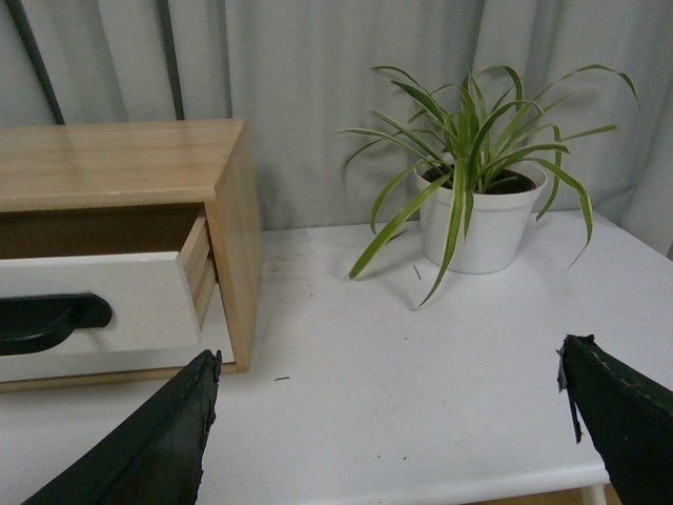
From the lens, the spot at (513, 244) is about 574mm away.
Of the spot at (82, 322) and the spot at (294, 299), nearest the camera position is the spot at (82, 322).
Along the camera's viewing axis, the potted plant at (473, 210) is 522mm out.
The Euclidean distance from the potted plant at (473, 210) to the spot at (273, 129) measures 302mm.
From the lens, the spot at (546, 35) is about 569mm away.
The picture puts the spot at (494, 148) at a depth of 563mm.
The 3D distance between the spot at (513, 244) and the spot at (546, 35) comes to 291mm.
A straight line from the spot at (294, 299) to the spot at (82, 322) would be 293mm long.
